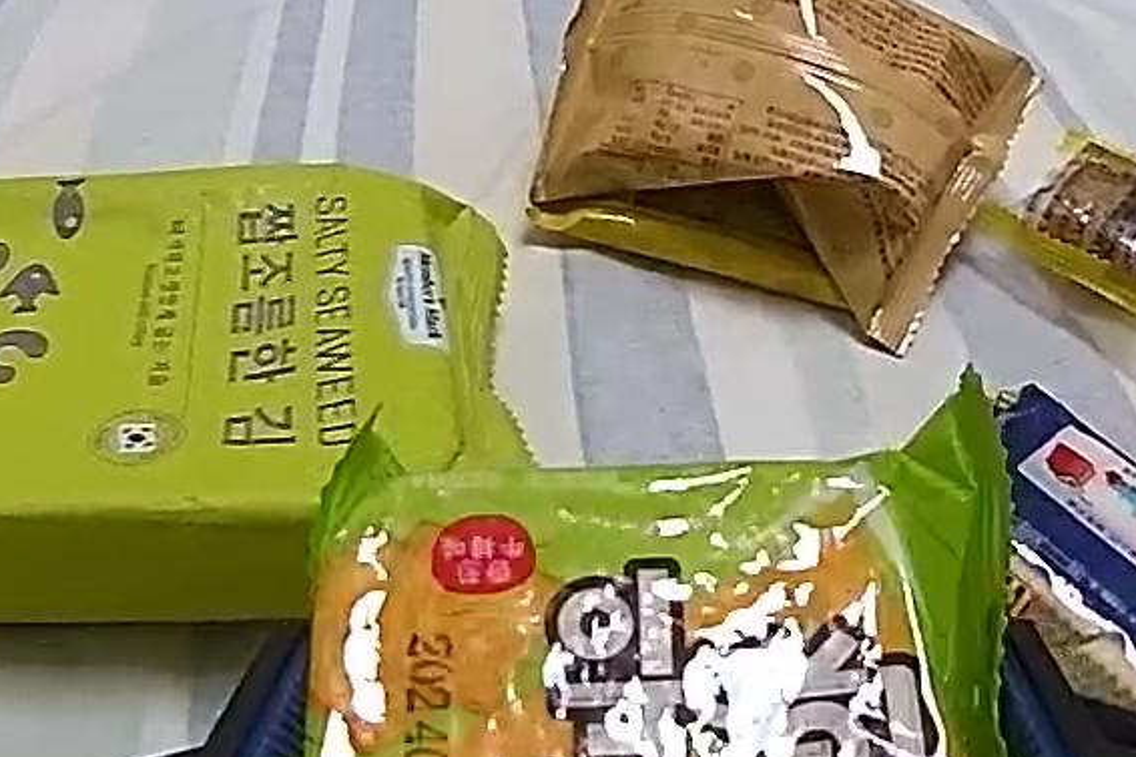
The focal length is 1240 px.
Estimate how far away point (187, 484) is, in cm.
16.3
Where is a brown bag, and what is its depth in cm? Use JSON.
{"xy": [761, 119], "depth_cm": 24.8}
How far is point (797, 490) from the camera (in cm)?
11.8
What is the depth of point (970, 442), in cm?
12.1
